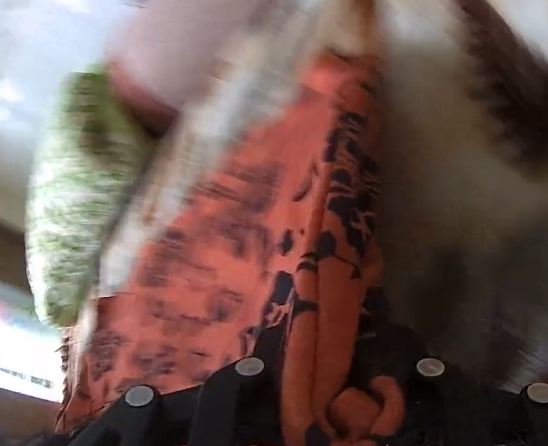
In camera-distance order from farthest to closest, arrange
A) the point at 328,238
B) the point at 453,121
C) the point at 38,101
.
the point at 38,101, the point at 453,121, the point at 328,238

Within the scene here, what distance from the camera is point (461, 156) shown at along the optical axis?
0.157 metres

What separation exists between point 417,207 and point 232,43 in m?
0.482

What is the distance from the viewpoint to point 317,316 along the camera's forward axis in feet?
0.291

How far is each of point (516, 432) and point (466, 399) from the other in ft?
0.050

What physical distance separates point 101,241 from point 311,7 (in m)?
0.563

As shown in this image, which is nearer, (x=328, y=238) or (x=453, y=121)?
(x=328, y=238)

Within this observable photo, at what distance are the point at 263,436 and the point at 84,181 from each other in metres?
0.624

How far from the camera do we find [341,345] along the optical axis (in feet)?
0.278

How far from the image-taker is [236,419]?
0.067m

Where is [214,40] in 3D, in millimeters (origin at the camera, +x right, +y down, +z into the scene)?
(-106, -291, 535)

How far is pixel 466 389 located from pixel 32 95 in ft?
6.929

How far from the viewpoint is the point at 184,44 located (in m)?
0.545

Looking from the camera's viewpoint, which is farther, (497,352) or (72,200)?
(72,200)

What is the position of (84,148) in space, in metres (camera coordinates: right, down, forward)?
(-0.347, -0.126, 0.587)

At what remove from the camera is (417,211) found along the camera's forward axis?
16.9 cm

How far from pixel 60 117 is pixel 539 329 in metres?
0.825

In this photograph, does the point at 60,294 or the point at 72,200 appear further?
the point at 60,294

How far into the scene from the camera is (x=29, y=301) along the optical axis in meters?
1.100

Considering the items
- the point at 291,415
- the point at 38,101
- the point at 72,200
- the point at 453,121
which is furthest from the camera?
the point at 38,101

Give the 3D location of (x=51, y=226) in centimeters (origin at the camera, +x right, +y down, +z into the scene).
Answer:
(-45.4, 1.4, 63.9)

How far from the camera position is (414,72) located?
0.204 meters

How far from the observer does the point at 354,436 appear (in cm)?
6.7
